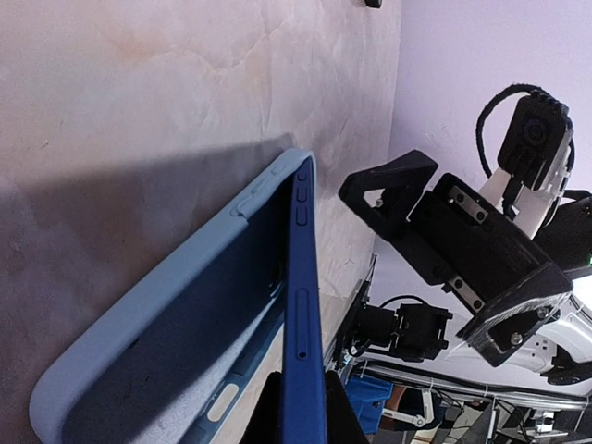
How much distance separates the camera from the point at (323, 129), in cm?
approx. 19.6 centimetres
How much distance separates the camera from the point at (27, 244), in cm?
approx. 4.7 centimetres
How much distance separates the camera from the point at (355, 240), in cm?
approx. 39.3 centimetres
